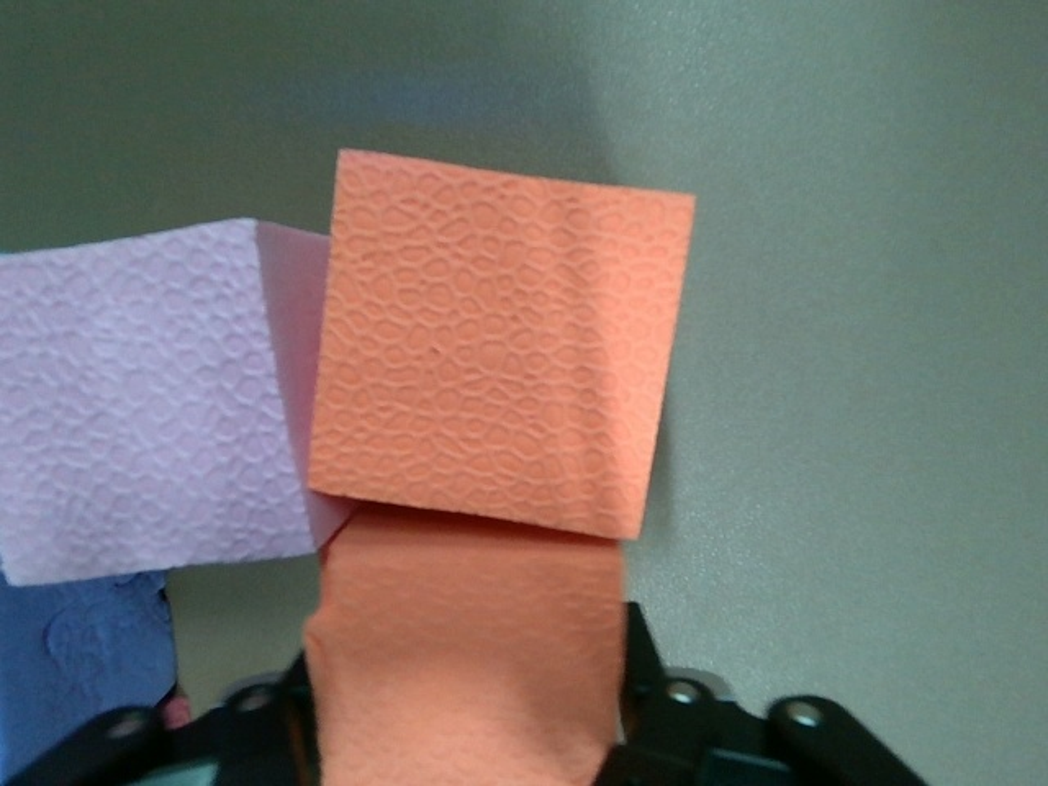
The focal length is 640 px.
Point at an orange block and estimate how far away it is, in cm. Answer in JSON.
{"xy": [467, 655], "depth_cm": 11.4}
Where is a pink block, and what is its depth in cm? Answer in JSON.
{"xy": [148, 402], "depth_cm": 10.7}
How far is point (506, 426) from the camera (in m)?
0.108
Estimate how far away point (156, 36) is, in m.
0.163
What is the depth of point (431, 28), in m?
0.159
